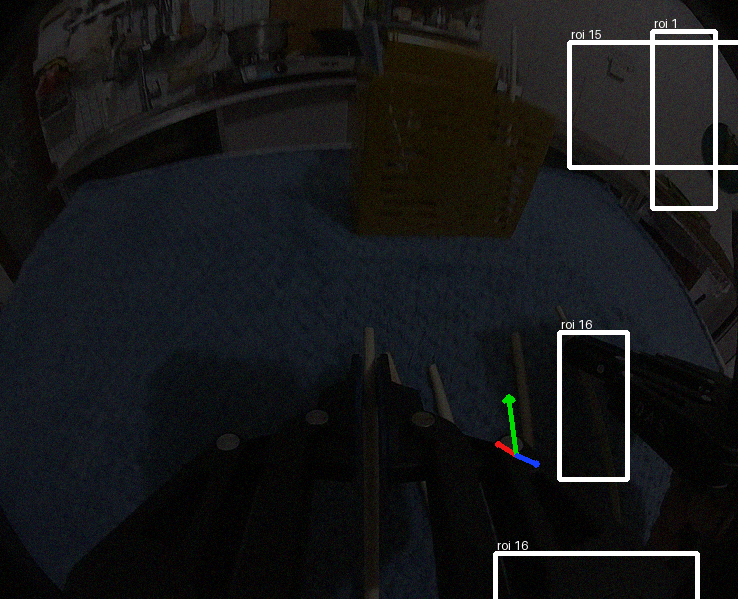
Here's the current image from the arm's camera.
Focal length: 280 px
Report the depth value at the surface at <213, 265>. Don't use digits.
one hundred ninety-four millimetres
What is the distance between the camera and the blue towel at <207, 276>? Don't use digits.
one hundred eighty-six millimetres
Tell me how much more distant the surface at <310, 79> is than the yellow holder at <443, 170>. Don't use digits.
six hundred seven millimetres
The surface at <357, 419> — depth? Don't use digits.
seventy-eight millimetres
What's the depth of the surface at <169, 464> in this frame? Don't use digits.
one hundred two millimetres
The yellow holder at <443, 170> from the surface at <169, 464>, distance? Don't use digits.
two hundred fifty-five millimetres
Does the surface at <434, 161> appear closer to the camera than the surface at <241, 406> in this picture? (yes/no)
no
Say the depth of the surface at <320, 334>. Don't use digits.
one hundred sixty-six millimetres
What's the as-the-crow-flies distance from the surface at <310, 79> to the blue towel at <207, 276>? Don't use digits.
nine hundred eighty millimetres
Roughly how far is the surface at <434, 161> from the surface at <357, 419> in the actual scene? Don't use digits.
one hundred seventy-five millimetres
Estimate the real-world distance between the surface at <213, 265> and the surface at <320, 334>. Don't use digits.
one hundred four millimetres
